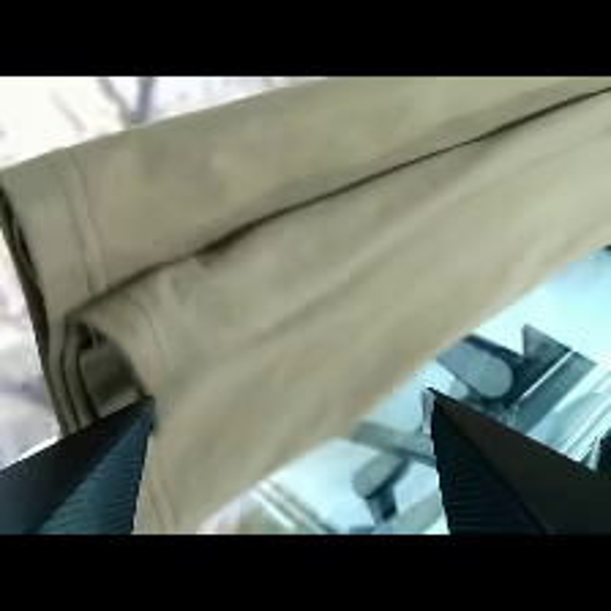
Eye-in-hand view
the surface at (x=544, y=415) distance from lens (centimetres): 61.9
the surface at (x=576, y=440) distance from lens (centimetres): 69.7
the surface at (x=590, y=394) distance from lens (centimetres): 69.6
the surface at (x=582, y=424) distance from lens (centimetres): 70.8
the surface at (x=582, y=385) distance from lens (centimetres): 66.6
the surface at (x=563, y=451) distance from lens (centimetres): 69.1
real distance the surface at (x=544, y=415) to the surface at (x=582, y=424) (centimetres): 12.0
